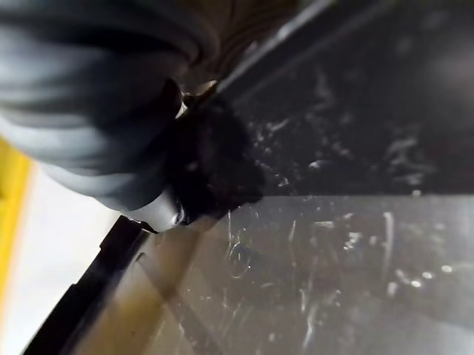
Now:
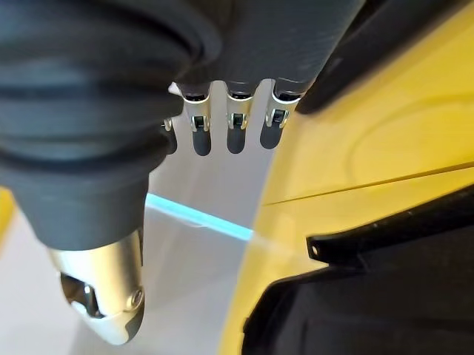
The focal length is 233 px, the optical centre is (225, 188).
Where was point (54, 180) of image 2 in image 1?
moved
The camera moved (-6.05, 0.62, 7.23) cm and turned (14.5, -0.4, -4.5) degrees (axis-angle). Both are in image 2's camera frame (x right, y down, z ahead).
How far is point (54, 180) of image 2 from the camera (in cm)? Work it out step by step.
In image 1: it moved, so can't triangulate
Depth ~ 5.2 cm
